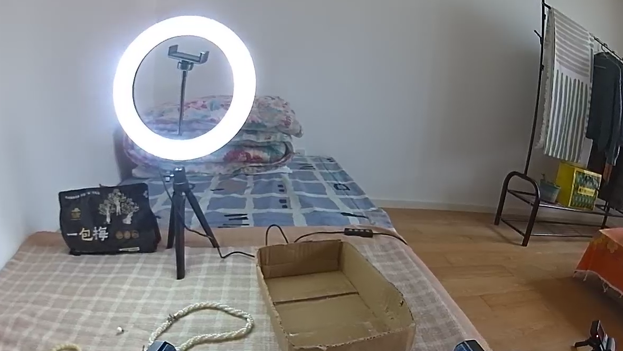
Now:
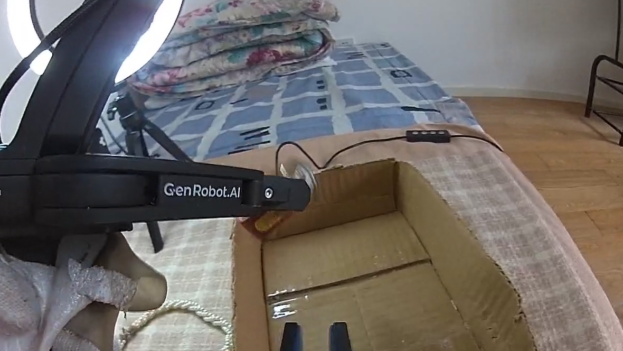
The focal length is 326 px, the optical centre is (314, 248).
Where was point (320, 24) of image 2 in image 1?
[286, 138]
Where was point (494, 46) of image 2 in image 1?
[420, 166]
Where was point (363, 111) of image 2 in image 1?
[313, 212]
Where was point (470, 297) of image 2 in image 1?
[378, 304]
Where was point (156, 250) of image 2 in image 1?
[179, 277]
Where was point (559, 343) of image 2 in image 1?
[430, 328]
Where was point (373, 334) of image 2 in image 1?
[327, 320]
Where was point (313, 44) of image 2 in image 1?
[278, 153]
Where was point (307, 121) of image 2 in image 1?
[274, 215]
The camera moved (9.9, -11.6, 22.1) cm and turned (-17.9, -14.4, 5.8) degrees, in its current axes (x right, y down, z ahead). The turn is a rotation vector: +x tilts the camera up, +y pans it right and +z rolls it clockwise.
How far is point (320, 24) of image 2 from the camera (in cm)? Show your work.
Match in image 1: (286, 138)
Lens distortion: too large to triangulate
Estimated depth ≈ 84.4 cm
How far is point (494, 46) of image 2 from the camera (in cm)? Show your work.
Match in image 1: (420, 166)
Lens distortion: too large to triangulate
Estimated depth ≈ 119.7 cm
